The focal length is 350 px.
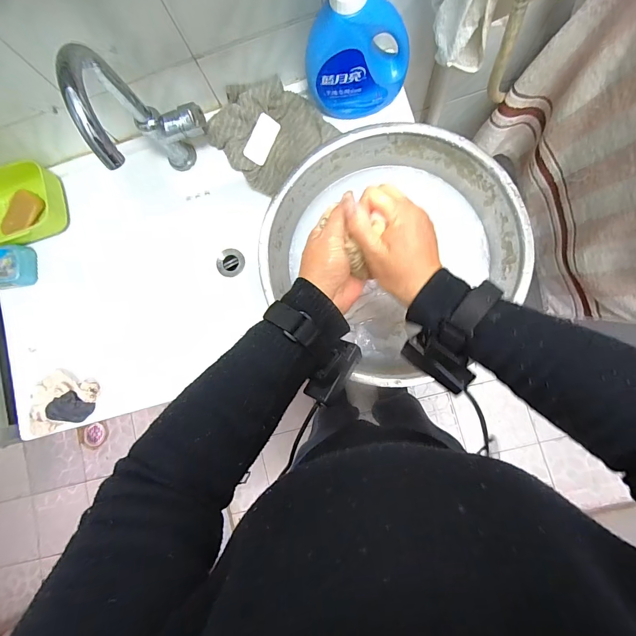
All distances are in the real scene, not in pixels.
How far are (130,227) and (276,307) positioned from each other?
503 millimetres

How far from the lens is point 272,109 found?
0.595 meters

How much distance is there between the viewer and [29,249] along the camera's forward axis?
2.097 ft

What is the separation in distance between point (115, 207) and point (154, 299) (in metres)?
0.188

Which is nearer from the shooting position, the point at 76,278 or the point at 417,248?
the point at 417,248

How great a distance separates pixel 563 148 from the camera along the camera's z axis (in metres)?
0.614

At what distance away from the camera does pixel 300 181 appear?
1.701ft

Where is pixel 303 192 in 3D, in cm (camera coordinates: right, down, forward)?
(-2.2, -19.0, 53.4)

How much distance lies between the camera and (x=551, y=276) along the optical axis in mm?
765

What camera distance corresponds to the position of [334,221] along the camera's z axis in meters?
0.353

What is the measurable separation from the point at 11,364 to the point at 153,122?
499 millimetres

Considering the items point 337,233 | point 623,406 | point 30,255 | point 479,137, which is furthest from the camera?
point 479,137

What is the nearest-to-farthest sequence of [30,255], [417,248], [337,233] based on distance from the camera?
[417,248]
[337,233]
[30,255]

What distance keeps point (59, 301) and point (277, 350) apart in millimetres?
583

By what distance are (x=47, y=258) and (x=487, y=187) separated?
29.82 inches

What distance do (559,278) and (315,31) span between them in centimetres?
65.0

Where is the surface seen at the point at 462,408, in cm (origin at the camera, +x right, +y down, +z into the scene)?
(52.5, 33.0, 128.0)

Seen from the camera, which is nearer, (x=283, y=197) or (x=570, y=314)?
(x=283, y=197)

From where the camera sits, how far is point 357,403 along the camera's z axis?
1.323 m

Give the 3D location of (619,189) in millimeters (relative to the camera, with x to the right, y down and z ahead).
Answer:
(458, -196, 535)

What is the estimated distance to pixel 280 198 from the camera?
0.513 meters

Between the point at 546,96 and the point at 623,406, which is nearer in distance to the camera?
the point at 623,406

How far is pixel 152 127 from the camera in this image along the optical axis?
0.525m
